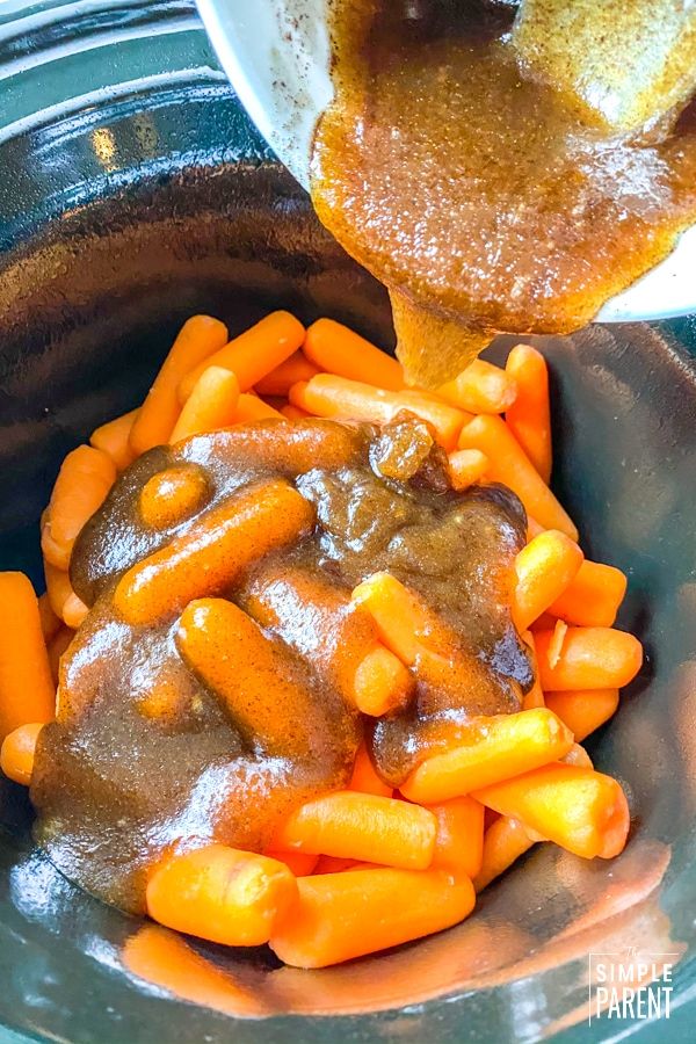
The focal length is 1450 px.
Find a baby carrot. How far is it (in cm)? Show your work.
Pixel: (368, 913)
Endpoints: (270, 939), (472, 887)
Apparent span = √((472 - 270)² + (939 - 887)²) = 209 px
True span ≈ 5.0 cm
Depth = focal length × true span / apparent span = 1450 × 5.0 / 209 = 34.7 cm
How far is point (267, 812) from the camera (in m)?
0.360
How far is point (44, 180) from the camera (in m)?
0.407
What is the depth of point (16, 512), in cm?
43.3
